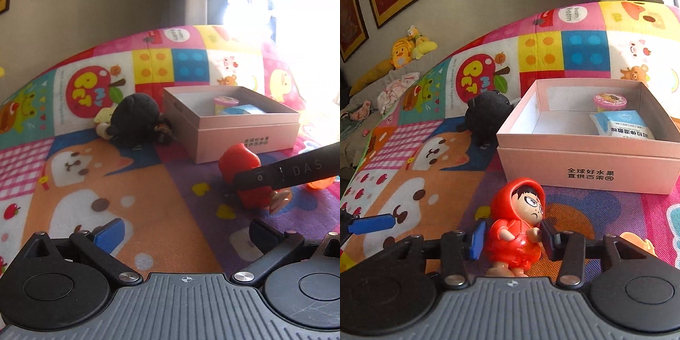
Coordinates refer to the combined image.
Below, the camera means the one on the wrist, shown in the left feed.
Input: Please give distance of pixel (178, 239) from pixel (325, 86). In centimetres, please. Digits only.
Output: 205.6
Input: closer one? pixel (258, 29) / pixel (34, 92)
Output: pixel (34, 92)
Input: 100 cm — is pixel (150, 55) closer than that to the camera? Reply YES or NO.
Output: YES
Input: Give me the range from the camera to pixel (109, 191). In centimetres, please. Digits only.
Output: 23.6
